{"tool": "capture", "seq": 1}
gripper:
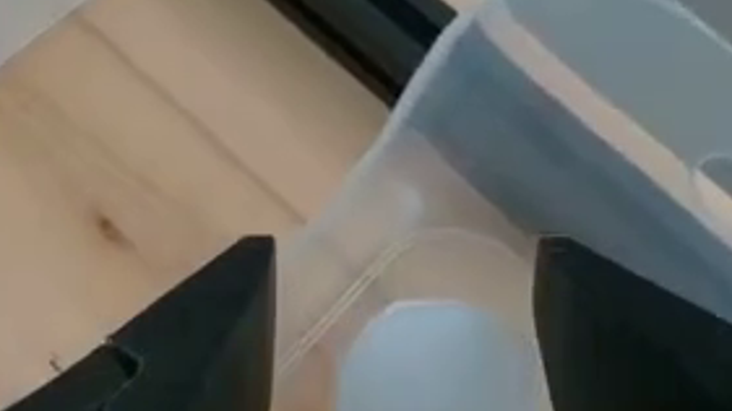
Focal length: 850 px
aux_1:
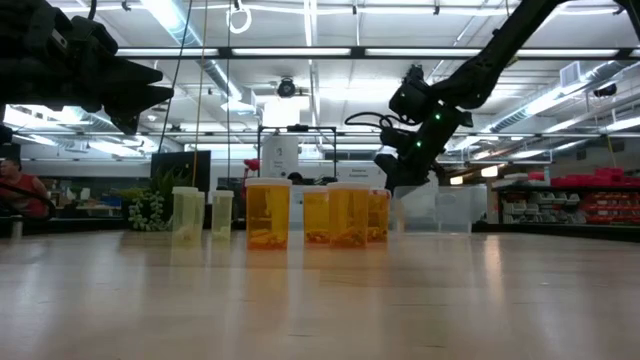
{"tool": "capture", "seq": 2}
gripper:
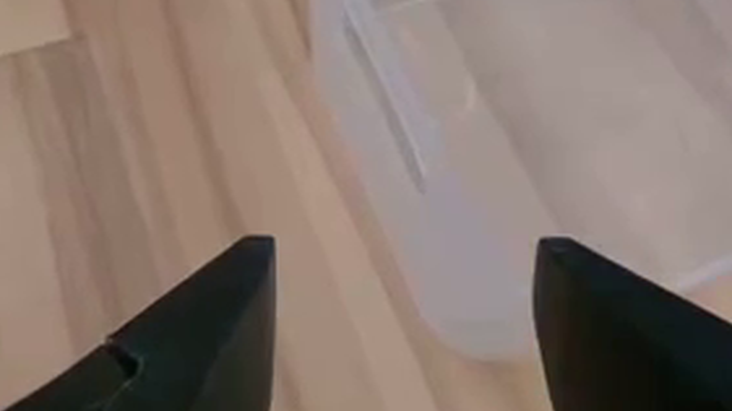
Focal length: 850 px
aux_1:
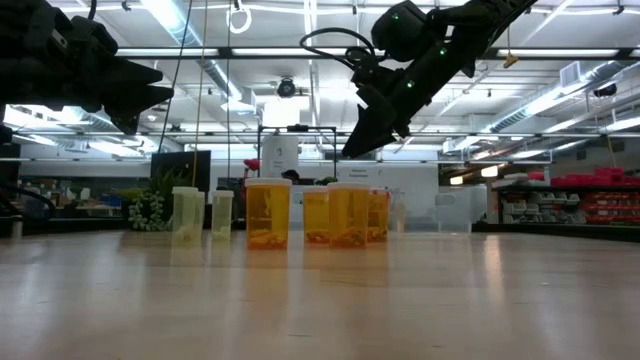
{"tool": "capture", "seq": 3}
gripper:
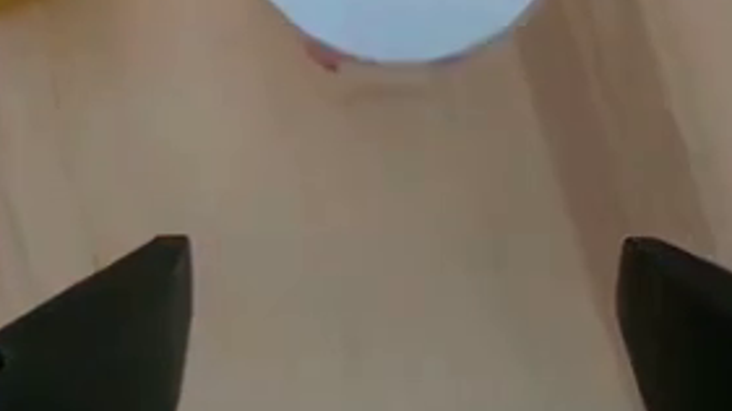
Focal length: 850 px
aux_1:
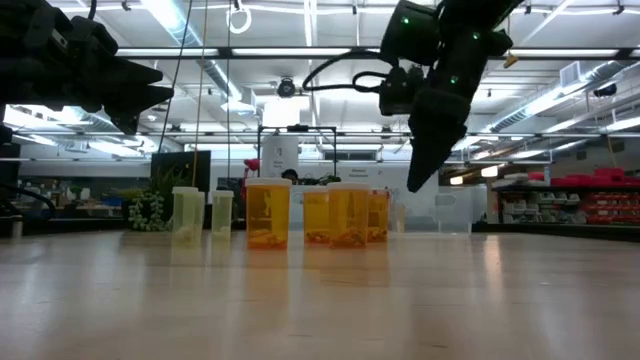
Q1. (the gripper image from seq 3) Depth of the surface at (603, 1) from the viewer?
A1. about 17.7 cm

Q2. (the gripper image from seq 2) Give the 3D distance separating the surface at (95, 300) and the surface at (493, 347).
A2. about 11.1 cm

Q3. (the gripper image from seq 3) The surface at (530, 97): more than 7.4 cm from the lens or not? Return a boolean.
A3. true

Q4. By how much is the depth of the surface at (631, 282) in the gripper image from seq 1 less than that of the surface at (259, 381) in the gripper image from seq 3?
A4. 8.8 cm

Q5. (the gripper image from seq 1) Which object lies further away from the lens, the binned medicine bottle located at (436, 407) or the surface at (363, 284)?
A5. the surface at (363, 284)

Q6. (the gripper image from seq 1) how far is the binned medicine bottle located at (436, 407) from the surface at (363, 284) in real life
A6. about 3.8 cm

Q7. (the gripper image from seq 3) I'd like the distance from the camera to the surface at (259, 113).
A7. about 17.6 cm

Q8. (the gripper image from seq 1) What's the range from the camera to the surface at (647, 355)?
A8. about 7.8 cm

